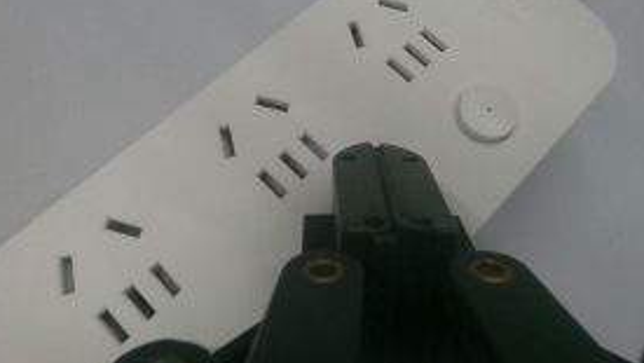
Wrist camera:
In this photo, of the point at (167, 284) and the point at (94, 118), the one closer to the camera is the point at (167, 284).
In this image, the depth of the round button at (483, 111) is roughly 118mm.
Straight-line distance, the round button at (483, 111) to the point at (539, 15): 35mm.
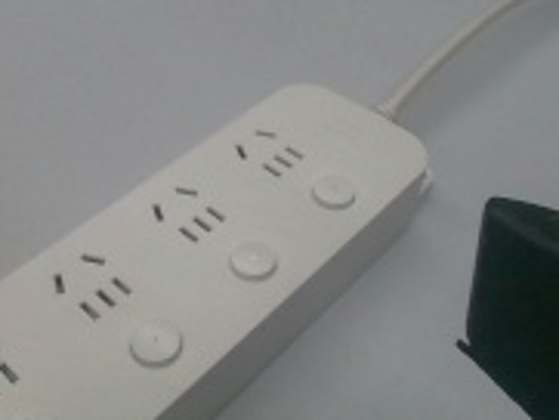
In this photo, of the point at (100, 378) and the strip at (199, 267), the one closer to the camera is the point at (100, 378).
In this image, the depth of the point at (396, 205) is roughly 245mm.
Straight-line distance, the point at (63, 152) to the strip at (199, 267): 108mm.
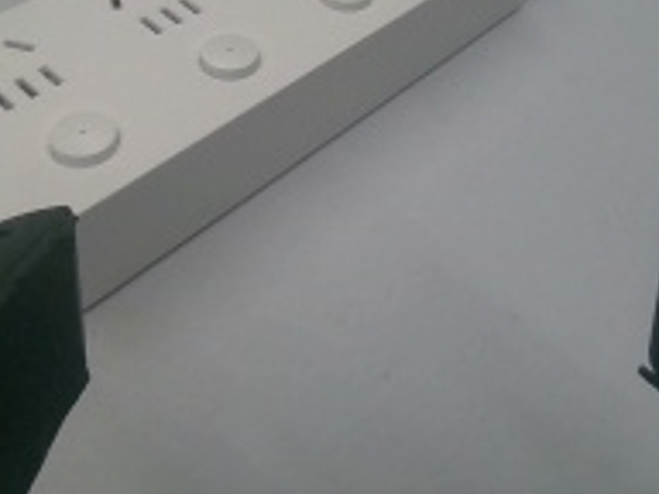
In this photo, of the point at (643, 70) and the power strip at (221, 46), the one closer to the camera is the power strip at (221, 46).
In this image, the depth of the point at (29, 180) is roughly 149mm.
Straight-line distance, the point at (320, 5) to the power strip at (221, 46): 33mm.
